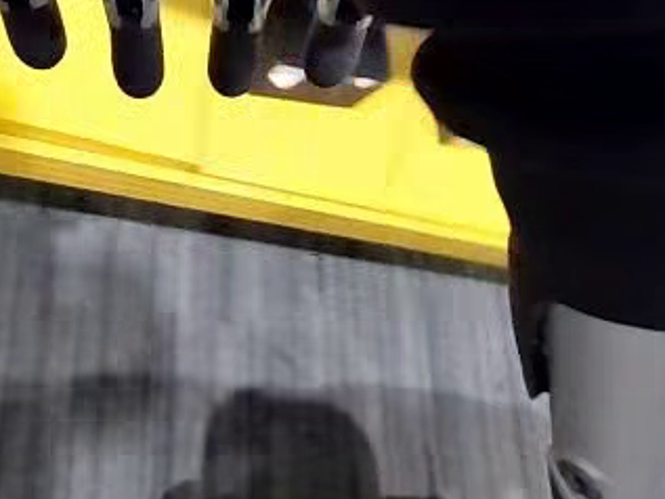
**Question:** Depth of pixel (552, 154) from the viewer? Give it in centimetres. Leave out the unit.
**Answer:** 7.4

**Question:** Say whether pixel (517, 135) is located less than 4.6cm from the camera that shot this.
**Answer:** no

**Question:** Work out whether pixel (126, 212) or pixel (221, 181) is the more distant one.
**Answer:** pixel (126, 212)

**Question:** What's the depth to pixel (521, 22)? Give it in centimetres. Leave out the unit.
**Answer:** 6.3

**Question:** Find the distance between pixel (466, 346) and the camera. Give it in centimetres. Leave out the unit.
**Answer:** 80.9

